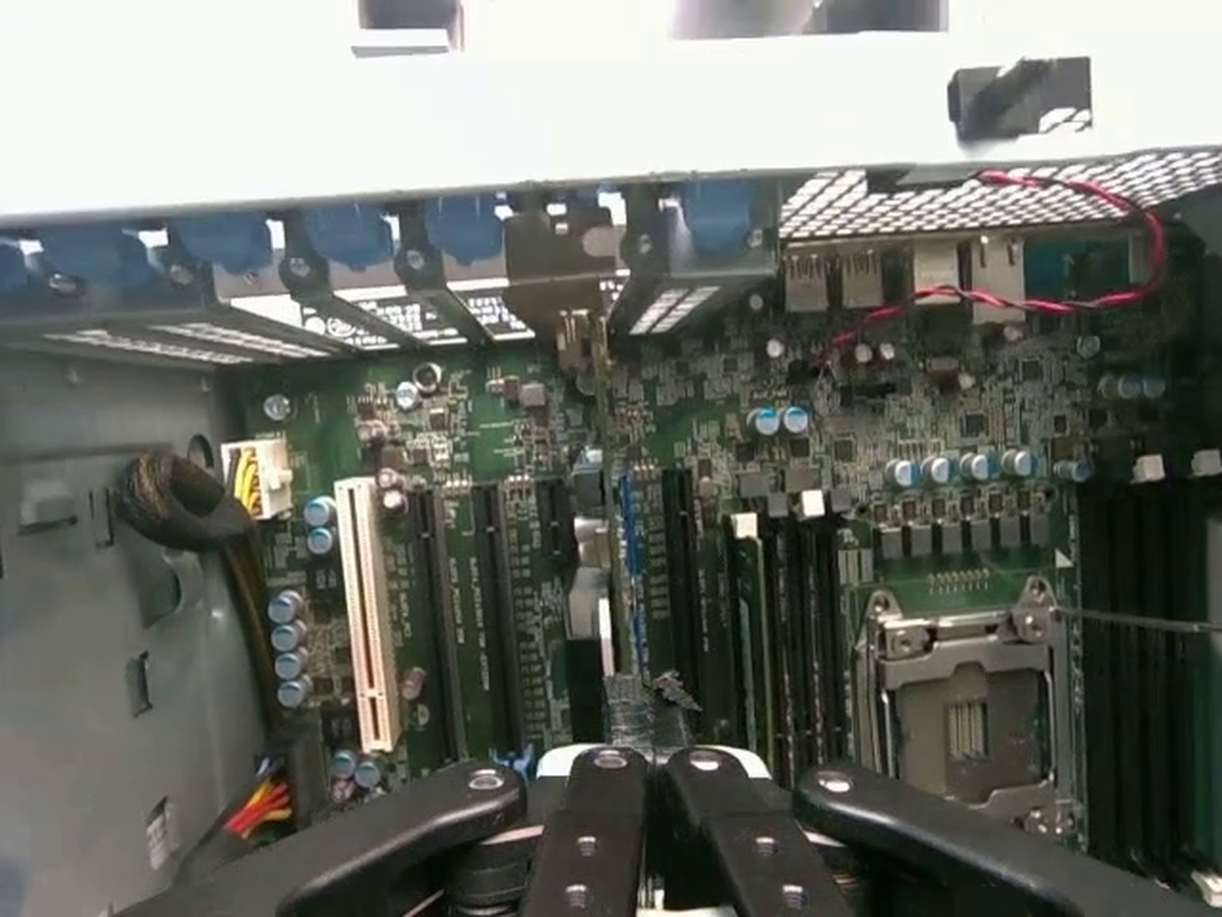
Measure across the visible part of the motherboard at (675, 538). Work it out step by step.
Actual size: about 28.8 cm
Edge pixels: (264, 528), (1117, 550)
Apparent size = sqrt((1117 - 264)^2 + (550 - 528)^2) = 853 px
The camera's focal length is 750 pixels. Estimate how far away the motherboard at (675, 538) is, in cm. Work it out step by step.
Distance = focal length * actual size / apparent size = 750 * 28.8 / 853 = 25.3 cm
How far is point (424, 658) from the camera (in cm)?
24.6
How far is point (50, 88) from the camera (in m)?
0.089
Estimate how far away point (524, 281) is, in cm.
13.3
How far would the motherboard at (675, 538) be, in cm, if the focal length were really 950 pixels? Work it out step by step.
Distance = focal length * actual size / apparent size = 950 * 28.8 / 853 = 32.1 cm
